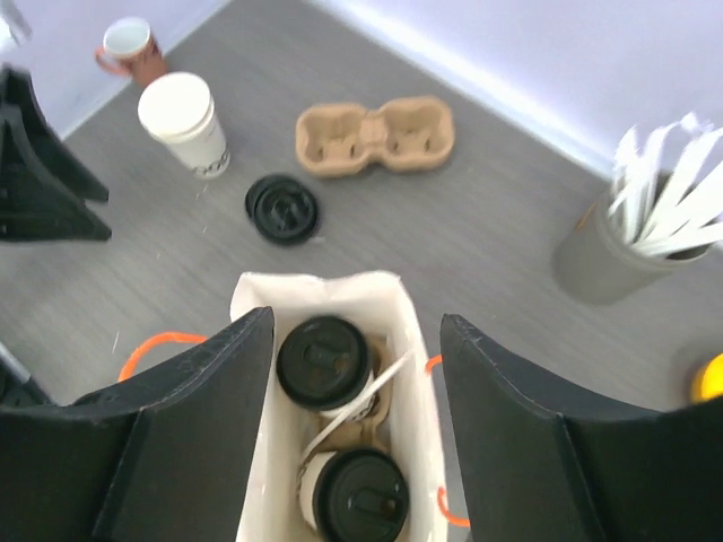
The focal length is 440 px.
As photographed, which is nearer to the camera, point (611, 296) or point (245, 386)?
point (245, 386)

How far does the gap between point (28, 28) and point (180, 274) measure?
1.372 ft

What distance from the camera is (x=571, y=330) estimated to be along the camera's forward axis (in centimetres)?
55.4

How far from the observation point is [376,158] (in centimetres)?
59.9

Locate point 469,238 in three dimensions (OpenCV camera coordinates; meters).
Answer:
(0.144, -0.043, 0.602)

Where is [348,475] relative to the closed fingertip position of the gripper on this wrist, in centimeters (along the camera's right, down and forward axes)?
(-1.0, 15.8, 22.8)

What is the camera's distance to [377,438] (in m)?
0.473

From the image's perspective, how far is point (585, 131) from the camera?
634 mm

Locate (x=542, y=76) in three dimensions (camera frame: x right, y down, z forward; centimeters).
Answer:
(25.0, -27.1, 61.1)

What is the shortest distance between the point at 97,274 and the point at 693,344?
0.782 m

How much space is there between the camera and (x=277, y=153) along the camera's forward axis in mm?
662

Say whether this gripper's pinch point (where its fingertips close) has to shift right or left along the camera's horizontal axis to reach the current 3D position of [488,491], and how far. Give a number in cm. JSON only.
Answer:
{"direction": "right", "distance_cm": 2.9}

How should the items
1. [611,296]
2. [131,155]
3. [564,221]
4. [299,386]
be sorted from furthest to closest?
[131,155] > [564,221] > [611,296] > [299,386]

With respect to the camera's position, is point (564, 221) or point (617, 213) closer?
point (617, 213)

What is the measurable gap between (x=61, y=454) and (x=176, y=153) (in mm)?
599

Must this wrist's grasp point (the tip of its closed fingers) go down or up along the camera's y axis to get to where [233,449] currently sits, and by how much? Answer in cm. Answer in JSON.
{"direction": "down", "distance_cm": 2.5}

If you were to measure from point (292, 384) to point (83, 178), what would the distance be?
0.897 ft

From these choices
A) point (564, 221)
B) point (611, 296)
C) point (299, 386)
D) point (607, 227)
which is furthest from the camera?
point (564, 221)

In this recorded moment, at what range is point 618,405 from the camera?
73 millimetres

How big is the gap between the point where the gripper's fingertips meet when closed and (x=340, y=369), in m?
0.248

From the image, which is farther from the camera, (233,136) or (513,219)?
(233,136)

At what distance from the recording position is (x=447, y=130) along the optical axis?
0.598 meters

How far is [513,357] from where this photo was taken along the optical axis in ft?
0.332

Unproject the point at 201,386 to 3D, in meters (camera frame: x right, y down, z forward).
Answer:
(-0.031, 0.022, 0.084)

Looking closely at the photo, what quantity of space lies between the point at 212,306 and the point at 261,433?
0.973 feet

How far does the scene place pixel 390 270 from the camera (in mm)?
592

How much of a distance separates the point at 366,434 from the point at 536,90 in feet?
1.734
